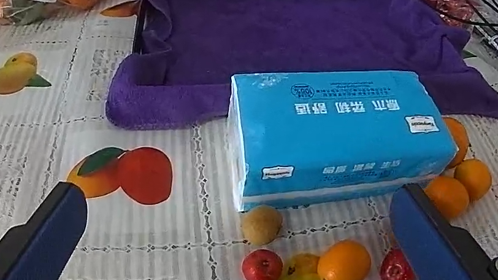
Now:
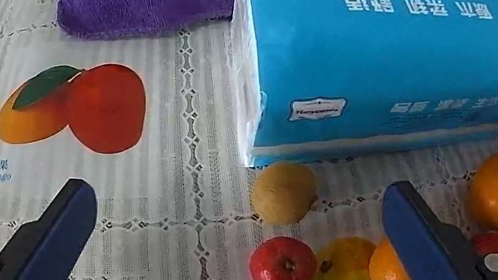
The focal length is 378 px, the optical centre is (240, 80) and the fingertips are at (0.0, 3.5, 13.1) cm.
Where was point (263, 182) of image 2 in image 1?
[248, 218]
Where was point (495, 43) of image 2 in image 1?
[398, 125]
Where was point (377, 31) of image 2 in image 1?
[315, 125]
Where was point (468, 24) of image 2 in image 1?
[379, 115]
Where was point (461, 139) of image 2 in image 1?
[386, 190]
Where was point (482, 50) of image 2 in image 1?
[388, 131]
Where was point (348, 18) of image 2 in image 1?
[297, 119]
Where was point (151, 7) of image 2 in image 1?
[173, 109]
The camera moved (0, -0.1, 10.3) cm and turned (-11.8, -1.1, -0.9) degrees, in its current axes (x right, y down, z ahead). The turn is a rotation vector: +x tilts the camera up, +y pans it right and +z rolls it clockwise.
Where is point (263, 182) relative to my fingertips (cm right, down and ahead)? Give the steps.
Same point in image 1: (248, 218)
Lens distortion: too large to triangulate
Depth by eye ≈ 14.2 cm
Right of the camera = (x - centre x) · depth / focal length = (263 - 240) · 14.2 / 378 = 0.9 cm
Down from the camera = (y - centre y) · depth / focal length = (182 - 80) · 14.2 / 378 = 3.8 cm
Offset = (right, down, depth) - fingertips = (0.9, 3.8, 14.2) - (0.0, 3.5, 13.1) = (0.9, 0.3, 1.1) cm
Between the fingers? maybe
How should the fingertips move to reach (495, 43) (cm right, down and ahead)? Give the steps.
Same point in image 1: (398, 125)
Lens distortion: too large to triangulate
Depth by eye ≈ 14.0 cm
Right of the camera ≈ 11.4 cm
Down from the camera ≈ -1.7 cm
Offset = (right, down, depth) - fingertips = (11.4, -1.7, 14.0) - (0.0, 3.5, 13.1) = (11.4, -5.2, 0.9) cm
Between the fingers? no
